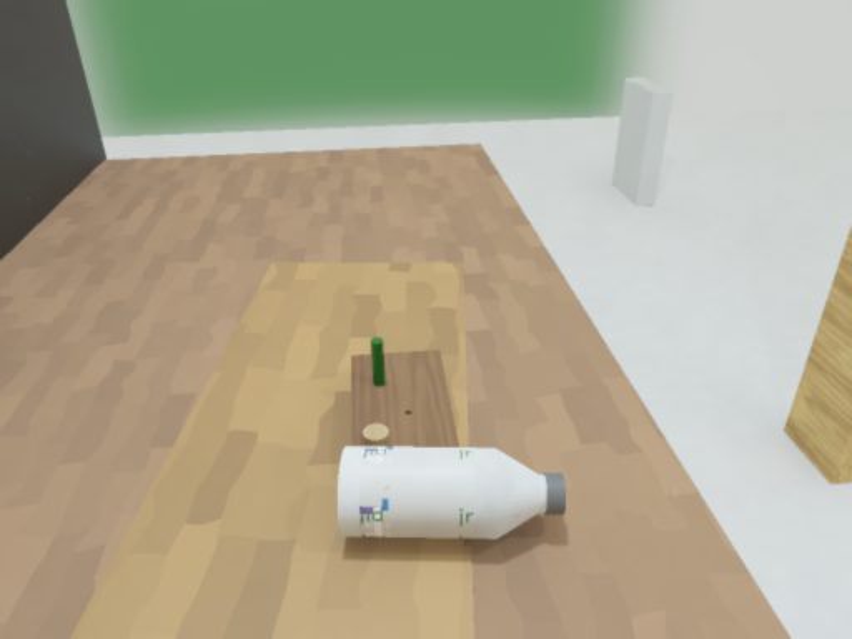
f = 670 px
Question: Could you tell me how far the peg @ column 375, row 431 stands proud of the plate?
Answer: about 10mm

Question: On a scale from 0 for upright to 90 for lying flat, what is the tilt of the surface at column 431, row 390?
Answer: about 90°

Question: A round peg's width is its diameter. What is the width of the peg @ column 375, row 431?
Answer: about 20mm

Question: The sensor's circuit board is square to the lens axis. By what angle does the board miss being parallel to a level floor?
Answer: about 59°

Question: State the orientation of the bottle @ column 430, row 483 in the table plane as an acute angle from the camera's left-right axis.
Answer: about 2°

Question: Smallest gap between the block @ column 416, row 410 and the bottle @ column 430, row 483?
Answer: about 10mm

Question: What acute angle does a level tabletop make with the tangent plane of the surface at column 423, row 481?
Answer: about 32°

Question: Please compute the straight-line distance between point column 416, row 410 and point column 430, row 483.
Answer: about 125mm

